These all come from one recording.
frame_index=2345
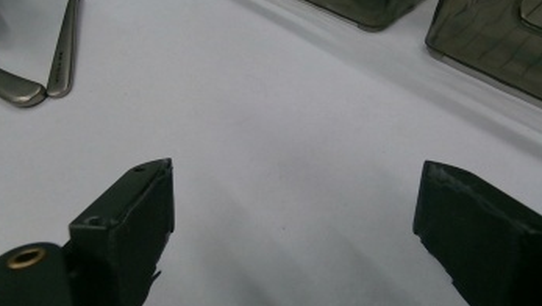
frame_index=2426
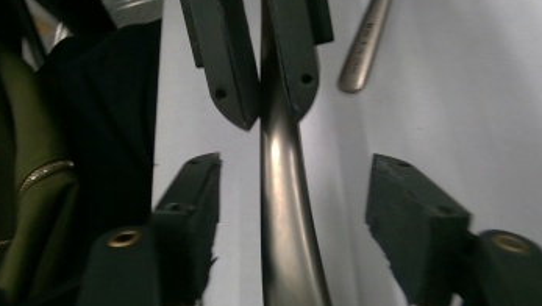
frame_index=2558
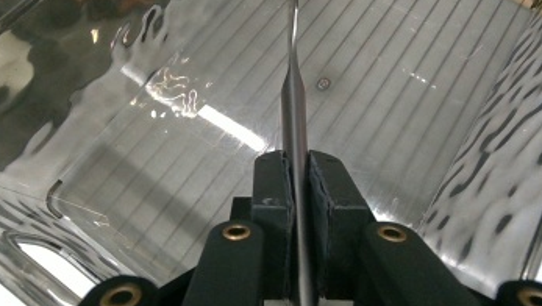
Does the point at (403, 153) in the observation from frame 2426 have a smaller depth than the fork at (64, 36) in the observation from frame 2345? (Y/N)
Y

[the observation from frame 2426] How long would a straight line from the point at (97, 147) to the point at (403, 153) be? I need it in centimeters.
23

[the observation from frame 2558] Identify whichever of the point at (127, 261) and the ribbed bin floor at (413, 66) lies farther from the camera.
ribbed bin floor at (413, 66)

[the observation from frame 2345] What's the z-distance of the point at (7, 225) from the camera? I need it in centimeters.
14

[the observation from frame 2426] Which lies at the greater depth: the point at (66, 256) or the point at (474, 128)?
point at (66, 256)

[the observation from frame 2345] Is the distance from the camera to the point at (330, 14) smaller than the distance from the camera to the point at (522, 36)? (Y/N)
N

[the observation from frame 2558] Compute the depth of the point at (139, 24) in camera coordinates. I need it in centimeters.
15

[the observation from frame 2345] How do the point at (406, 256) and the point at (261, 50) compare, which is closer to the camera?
point at (406, 256)

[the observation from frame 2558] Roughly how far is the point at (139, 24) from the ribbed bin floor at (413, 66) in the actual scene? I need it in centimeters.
14

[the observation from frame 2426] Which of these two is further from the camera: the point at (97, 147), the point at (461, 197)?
point at (97, 147)

